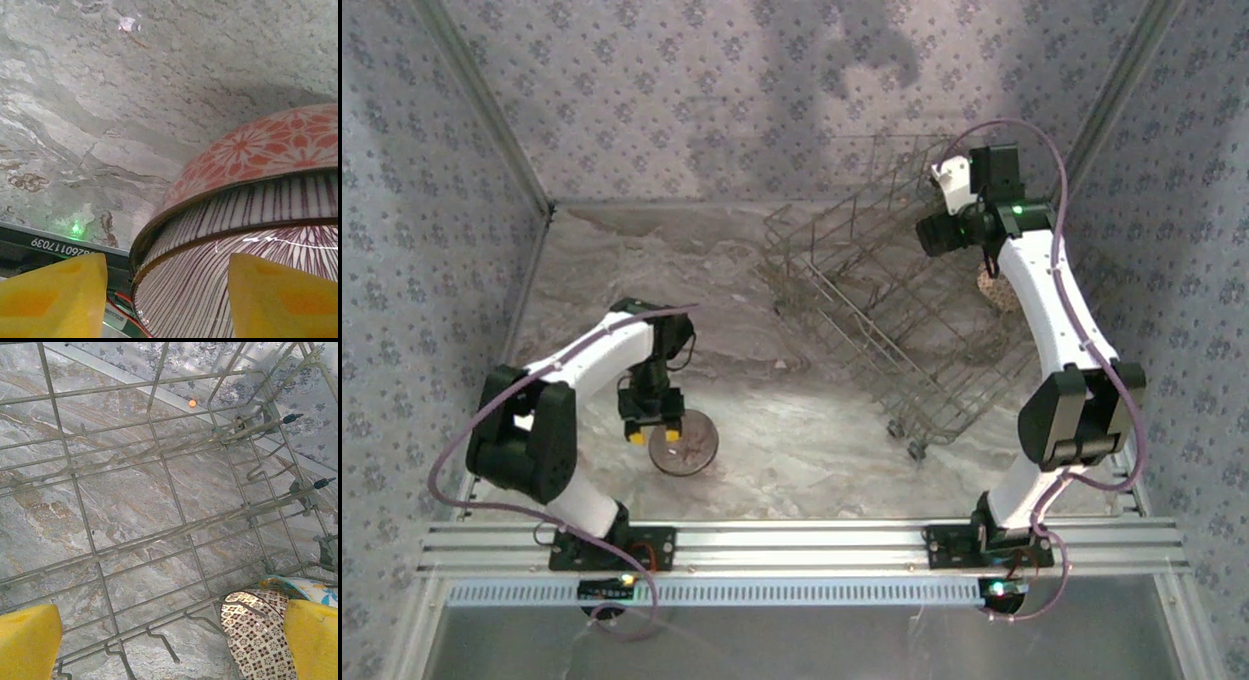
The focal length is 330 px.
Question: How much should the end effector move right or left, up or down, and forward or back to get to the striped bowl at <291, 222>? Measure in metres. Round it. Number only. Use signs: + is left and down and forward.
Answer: (-0.02, -0.03, -0.02)

